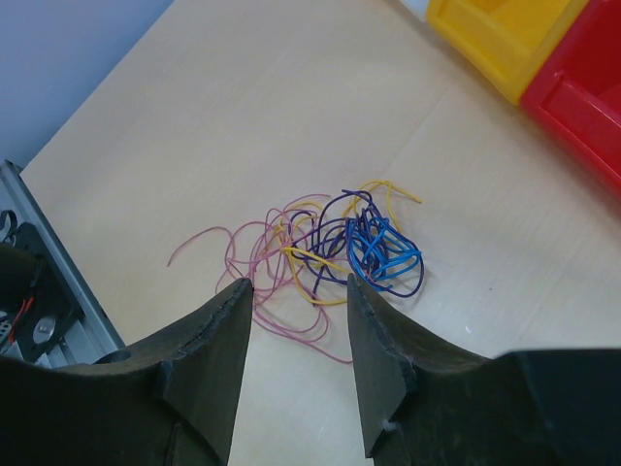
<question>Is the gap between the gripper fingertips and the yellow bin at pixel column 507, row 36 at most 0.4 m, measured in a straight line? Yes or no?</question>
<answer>yes</answer>
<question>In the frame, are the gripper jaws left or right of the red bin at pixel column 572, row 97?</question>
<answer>left</answer>
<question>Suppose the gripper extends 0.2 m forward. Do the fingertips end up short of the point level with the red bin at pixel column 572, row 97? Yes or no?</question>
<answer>no</answer>
